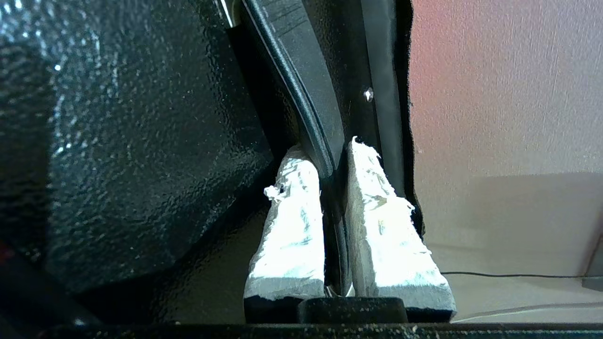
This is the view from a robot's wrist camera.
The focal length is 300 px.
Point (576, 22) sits 28.4 centimetres from the camera.
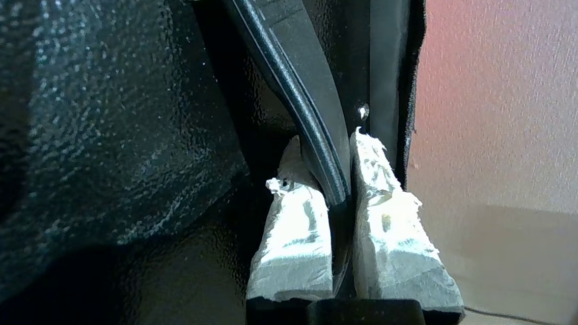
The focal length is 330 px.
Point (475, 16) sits 28.1 centimetres from the camera.
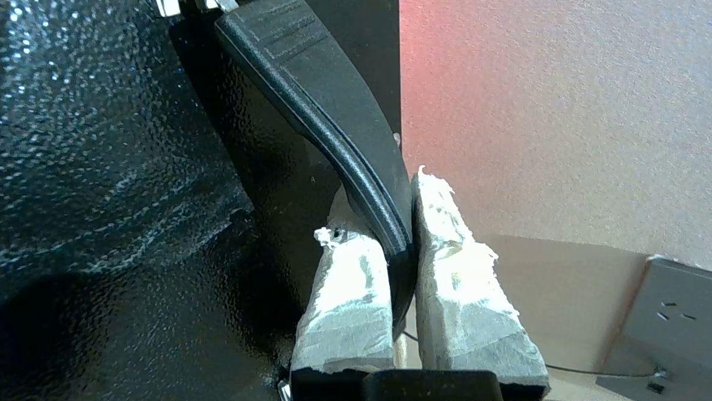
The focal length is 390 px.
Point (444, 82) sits 32.9 centimetres from the camera.
